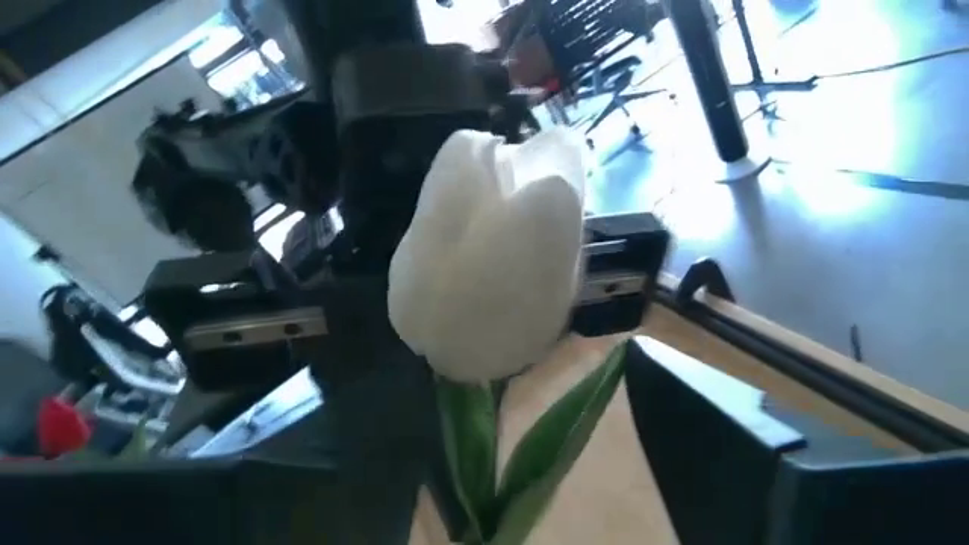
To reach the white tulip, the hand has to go left.
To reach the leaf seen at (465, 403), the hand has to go left.
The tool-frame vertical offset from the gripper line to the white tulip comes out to 0.023 metres up.
